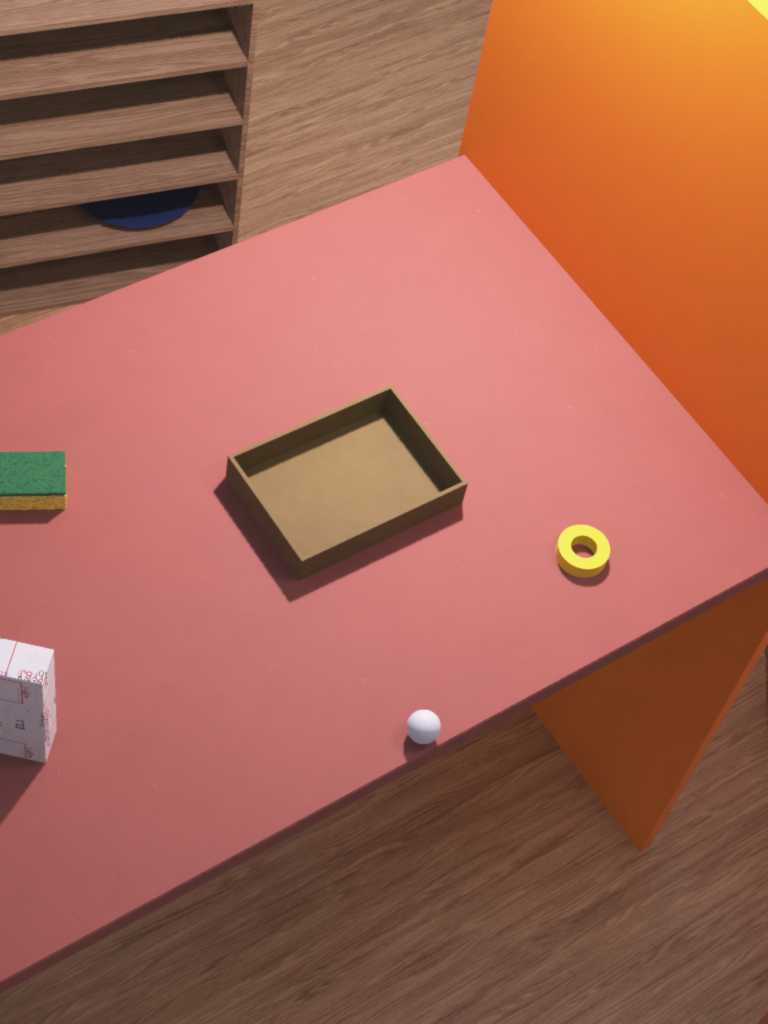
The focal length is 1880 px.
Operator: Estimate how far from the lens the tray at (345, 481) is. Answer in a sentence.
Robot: The camera is 2.21 meters from the tray at (345, 481).
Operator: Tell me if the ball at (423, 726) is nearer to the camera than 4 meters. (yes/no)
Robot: yes
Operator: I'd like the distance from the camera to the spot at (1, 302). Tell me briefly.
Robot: Around 3.38 meters.
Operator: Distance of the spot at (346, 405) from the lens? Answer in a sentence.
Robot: The depth is 2.22 meters.
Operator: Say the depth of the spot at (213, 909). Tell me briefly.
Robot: Looks like 2.80 meters.
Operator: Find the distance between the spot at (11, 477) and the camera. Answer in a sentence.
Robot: It's 2.12 meters away.
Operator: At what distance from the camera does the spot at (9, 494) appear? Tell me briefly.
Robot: 2.10 meters from the camera.
